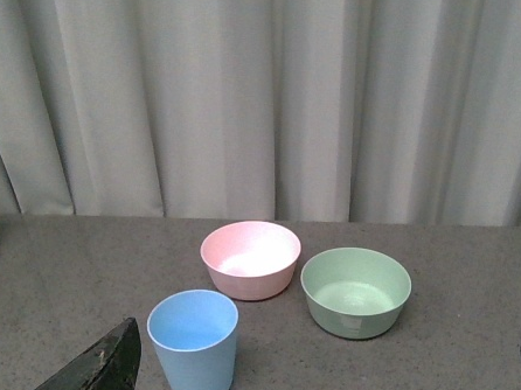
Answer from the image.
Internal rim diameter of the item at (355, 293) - 0.111 metres
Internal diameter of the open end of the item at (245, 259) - 0.116 metres
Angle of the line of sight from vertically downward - 64°
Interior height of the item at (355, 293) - 0.044 metres
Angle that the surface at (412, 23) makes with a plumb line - 2°
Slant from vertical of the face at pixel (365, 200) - 1°
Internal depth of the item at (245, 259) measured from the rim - 0.045 metres
